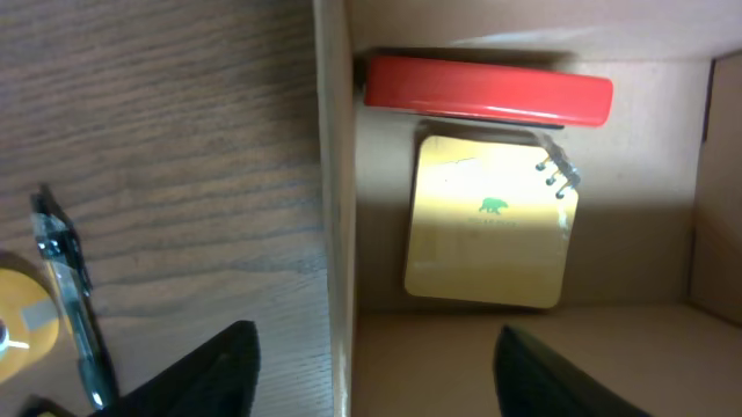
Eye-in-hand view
> If motion from the spiral notepad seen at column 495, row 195's position to the yellow tape roll's position continued one more equal step, would it end up to the right or left of the yellow tape roll?
Left
> After an up-down flip of the picture, where would the yellow tape roll sit relative to the spiral notepad: right or left?
Left
> With image rows numbered from the top starting at zero, is the row number of the spiral notepad smaller than that of the yellow tape roll?
Yes
> If this picture were rotated 90 degrees clockwise, which of the spiral notepad or the yellow tape roll would be further left?
The yellow tape roll
